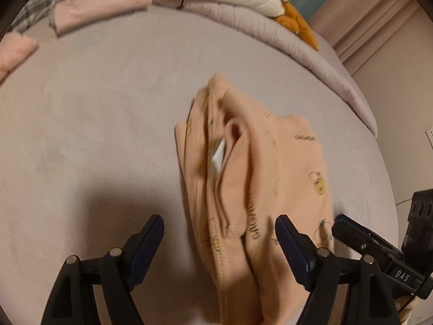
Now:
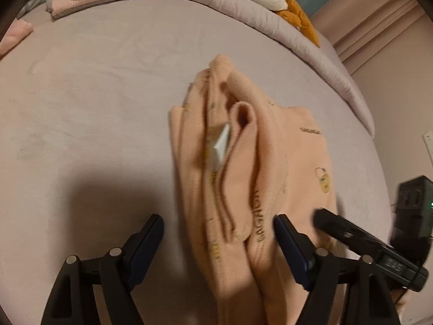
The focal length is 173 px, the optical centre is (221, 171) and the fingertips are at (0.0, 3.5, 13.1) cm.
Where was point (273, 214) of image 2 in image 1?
[267, 214]
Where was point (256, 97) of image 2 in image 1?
[247, 113]
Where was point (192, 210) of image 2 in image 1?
[197, 212]
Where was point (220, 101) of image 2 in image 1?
[218, 117]
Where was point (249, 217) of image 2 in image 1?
[243, 216]
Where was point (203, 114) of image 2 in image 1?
[204, 129]
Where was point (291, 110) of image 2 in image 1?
[286, 120]
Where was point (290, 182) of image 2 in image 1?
[283, 186]
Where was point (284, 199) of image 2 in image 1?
[276, 201]
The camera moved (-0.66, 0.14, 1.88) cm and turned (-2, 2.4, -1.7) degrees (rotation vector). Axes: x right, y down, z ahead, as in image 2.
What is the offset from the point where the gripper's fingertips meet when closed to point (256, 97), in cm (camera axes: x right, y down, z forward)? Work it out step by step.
In image 1: (247, 113)
Lens distortion: too large to triangulate
Estimated depth ≈ 11.9 cm
Right of the camera ≈ 2.6 cm
Down from the camera ≈ -5.6 cm
Offset = (right, down, depth) − fingertips = (2.6, -5.6, 11.9) − (0.0, 3.5, 13.1) = (2.6, -9.1, -1.2) cm
Would closing now pinch that exact spot? no
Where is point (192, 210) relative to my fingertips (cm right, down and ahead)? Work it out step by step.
In image 1: (197, 212)
Lens distortion: small
Corrected for the turn = (197, 212) rotated by (2, -2.4, 1.7) degrees = (189, 205)
Shift in y = 205 − 210 = -5 px, too small to triangulate
Estimated depth ≈ 11.1 cm
Right of the camera = (x − centre x) × depth / focal length = (192 − 221) × 11.1 / 173 = -1.9 cm
Down from the camera = (y − centre y) × depth / focal length = (210 − 171) × 11.1 / 173 = 2.5 cm
Offset = (right, down, depth) − fingertips = (-1.9, 2.5, 11.1) − (0.0, 3.5, 13.1) = (-1.9, -1.0, -2.0) cm
Would closing now pinch that exact spot? maybe
